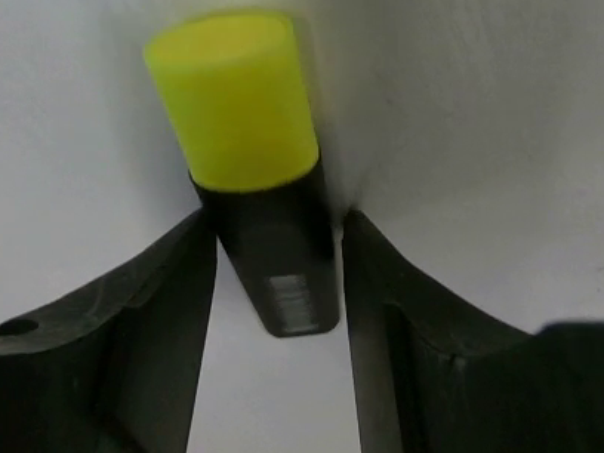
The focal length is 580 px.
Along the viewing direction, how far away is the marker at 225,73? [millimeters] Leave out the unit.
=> 100
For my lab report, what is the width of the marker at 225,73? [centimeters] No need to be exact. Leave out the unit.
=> 3
